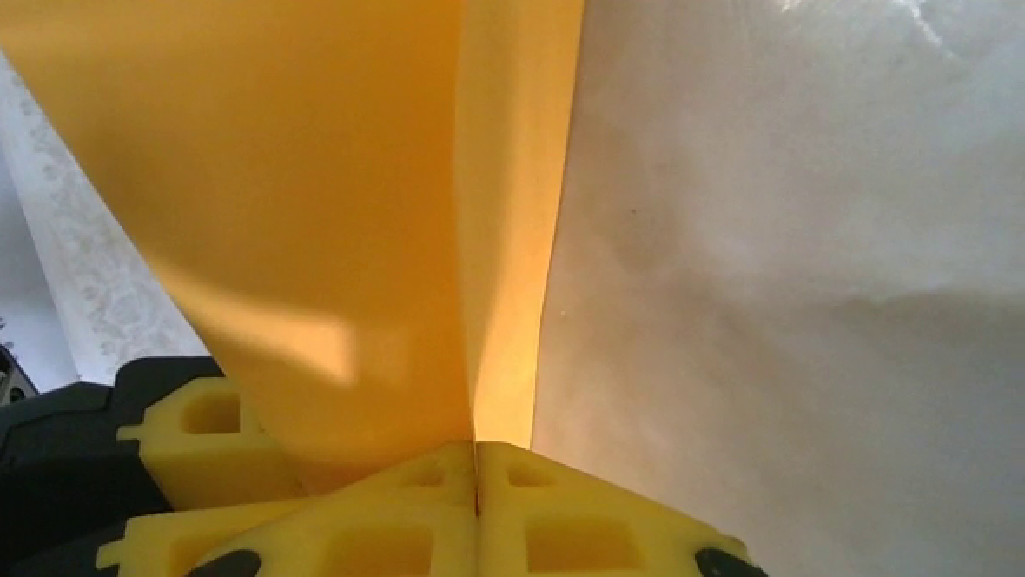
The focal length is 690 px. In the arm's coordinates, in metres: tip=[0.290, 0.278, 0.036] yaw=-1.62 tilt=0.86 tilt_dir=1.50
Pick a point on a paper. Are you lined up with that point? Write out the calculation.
Paper: pixel (273, 160)
Where the gripper would land if lowered straight down: (594, 397)
Offset right in the picture ≈ -0.030 m
Offset up in the picture ≈ 0.041 m
Picture right, in the arm's axes = (cos(yaw), sin(yaw)) = (cos(-1.62), sin(-1.62)) = (-0.049, -0.999)
Picture up, in the arm's axes = (-sin(yaw), cos(yaw)) = (0.999, -0.049)
Move = offset right × picture right + offset up × picture up = -0.030 × (-0.049, -0.999) + 0.041 × (0.999, -0.049) = (0.042, 0.028) m
Target = tip + move = (0.290, 0.278) + (0.042, 0.028) = (0.332, 0.306) m
Length of the move = √(0.042² + 0.028²) = 0.050 m
Lined up (within 0.02 m)? 0.050 ≥ 0.02, so no
